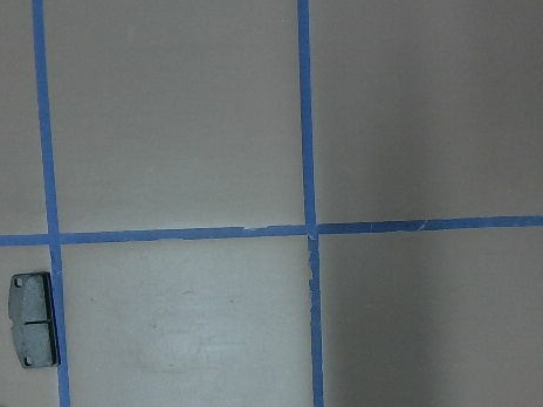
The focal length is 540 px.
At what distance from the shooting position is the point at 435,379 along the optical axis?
1.641 ft

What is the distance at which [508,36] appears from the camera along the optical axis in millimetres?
491

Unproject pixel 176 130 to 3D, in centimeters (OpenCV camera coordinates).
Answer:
(-8.7, -6.7, 50.8)

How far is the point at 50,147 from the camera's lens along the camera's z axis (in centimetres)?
51.4

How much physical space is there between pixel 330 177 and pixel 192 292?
16.8cm

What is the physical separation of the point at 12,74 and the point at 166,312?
0.849ft

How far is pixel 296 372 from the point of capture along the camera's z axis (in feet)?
1.66

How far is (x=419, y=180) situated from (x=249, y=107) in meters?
0.17

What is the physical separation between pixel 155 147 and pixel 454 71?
0.28 m

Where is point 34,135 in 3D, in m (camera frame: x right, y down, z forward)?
(-0.216, -0.062, 0.514)

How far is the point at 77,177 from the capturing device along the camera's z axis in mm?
513

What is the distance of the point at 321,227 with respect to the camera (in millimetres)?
503

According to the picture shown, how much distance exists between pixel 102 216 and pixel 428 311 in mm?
317

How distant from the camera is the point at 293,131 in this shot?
50.3 centimetres

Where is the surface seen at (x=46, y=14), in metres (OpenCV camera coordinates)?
(-0.202, -0.170, 0.511)

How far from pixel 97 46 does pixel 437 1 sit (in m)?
0.31

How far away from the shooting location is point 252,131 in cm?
50.4

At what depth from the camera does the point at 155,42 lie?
50.7cm
